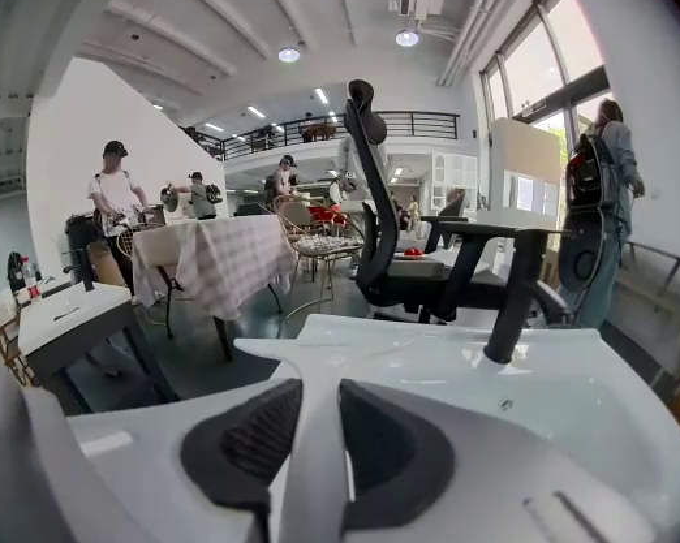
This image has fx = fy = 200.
What distance separates pixel (374,238) from pixel (192,263)? (in mm) Roughly is fine. Use a full sentence.

The direct distance between pixel (374,238) and pixel (192,263) works out to 693 millimeters.

What distance separates pixel (382,172) from pixel (254,233)? (in mm) Roughly is fine. Use a full sentence.

The direct distance between pixel (382,172) and pixel (254,233) works out to 659 millimeters.

What distance separates pixel (386,298) from pixel (257,145)? (in mm) Roughly is fine. Use a full sentence.

The direct distance between pixel (386,298) and pixel (257,145) works out to 6505 millimeters.

From the camera's viewpoint, is pixel (386,298) closer in than pixel (257,145)? Reply YES or NO.

YES

does pixel (305,129) sit further than 3000 millimeters away from the lens
Reply YES or NO.

YES

